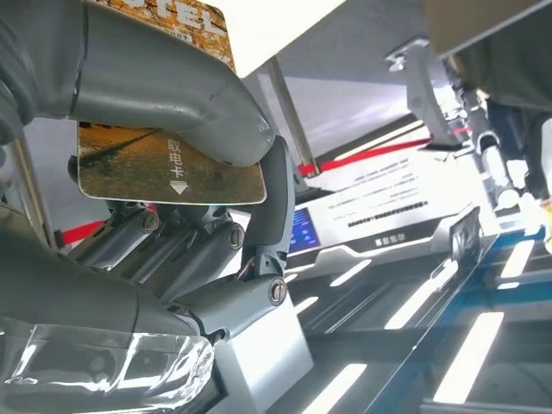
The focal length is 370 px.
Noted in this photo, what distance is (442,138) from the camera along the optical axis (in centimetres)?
321.0

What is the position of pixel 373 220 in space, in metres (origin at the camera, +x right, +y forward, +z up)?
(1.801, 7.038, -0.253)

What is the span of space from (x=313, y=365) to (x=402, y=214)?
386.0cm

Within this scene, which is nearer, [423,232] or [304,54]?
[304,54]

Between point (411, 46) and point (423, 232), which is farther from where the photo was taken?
point (423, 232)

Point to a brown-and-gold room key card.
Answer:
(169,167)

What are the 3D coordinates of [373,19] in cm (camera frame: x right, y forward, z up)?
(65.2, 254.7, 126.7)

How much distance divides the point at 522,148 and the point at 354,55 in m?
1.635

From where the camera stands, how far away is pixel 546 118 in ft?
5.570

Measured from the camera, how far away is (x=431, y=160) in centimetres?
641.5

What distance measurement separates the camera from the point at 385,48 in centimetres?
311.0

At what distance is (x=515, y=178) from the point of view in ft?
6.006

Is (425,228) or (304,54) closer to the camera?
(304,54)

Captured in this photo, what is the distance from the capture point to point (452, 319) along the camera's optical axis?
3.582m

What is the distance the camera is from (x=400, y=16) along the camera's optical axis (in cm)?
265.7

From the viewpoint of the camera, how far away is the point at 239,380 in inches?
128.69

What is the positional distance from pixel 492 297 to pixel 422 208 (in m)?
2.977

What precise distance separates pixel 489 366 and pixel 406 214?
13.741 ft
